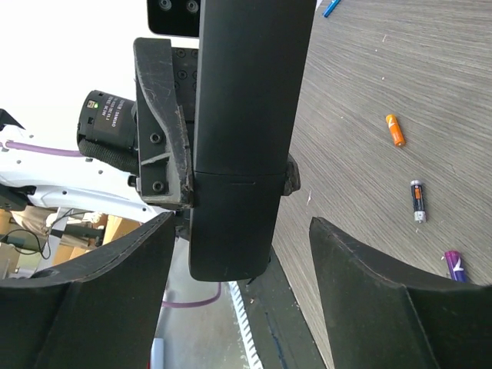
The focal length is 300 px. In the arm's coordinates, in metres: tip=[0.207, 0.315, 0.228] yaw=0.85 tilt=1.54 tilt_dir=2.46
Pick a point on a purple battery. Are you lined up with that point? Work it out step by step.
Purple battery: pixel (453, 257)
Where the gripper would land if lowered vertically: (241, 220)
Offset right in the picture: about 0.015 m
Offset up in the picture: about 0.025 m (measured in the arm's xy plane; from this camera angle, the point appears below the landing spot)
Picture right, in the arm's axes = (cos(yaw), sin(yaw)) = (cos(0.85), sin(0.85)) = (0.660, 0.751)
Picture up, in the arm's axes = (-sin(yaw), cos(yaw)) = (-0.751, 0.660)
Move = offset right * picture right + offset up * picture up = 0.015 * (0.660, 0.751) + 0.025 * (-0.751, 0.660) = (-0.009, 0.028) m
New position = tip + move = (0.207, 0.315) + (-0.009, 0.028) = (0.198, 0.343) m
Distance to move = sqrt((-0.009)^2 + 0.028^2) = 0.029 m
Lined up (within 0.02 m)? 0.029 >= 0.02, so no
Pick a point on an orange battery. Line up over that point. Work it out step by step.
Orange battery: pixel (398, 140)
Where the gripper would land if lowered vertically: (241, 220)
Offset right in the picture: about 0.013 m
Offset up in the picture: about 0.163 m
Picture right, in the arm's axes = (cos(yaw), sin(yaw)) = (cos(0.85), sin(0.85)) = (0.660, 0.751)
Picture up, in the arm's axes = (-sin(yaw), cos(yaw)) = (-0.751, 0.660)
Move = offset right * picture right + offset up * picture up = 0.013 * (0.660, 0.751) + 0.163 * (-0.751, 0.660) = (-0.114, 0.117) m
New position = tip + move = (0.207, 0.315) + (-0.114, 0.117) = (0.093, 0.432) m
Distance to move = sqrt((-0.114)^2 + 0.117^2) = 0.163 m
Lined up to begin with (within 0.02 m)? 0.163 >= 0.02, so no
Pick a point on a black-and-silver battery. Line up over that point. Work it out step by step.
Black-and-silver battery: pixel (417, 194)
Where the gripper would land if lowered vertically: (241, 220)
Offset right in the picture: about 0.009 m
Offset up in the picture: about 0.093 m
Picture right, in the arm's axes = (cos(yaw), sin(yaw)) = (cos(0.85), sin(0.85)) = (0.660, 0.751)
Picture up, in the arm's axes = (-sin(yaw), cos(yaw)) = (-0.751, 0.660)
Move = offset right * picture right + offset up * picture up = 0.009 * (0.660, 0.751) + 0.093 * (-0.751, 0.660) = (-0.064, 0.068) m
New position = tip + move = (0.207, 0.315) + (-0.064, 0.068) = (0.143, 0.383) m
Distance to move = sqrt((-0.064)^2 + 0.068^2) = 0.093 m
Lined up to begin with (within 0.02 m)? 0.093 >= 0.02, so no
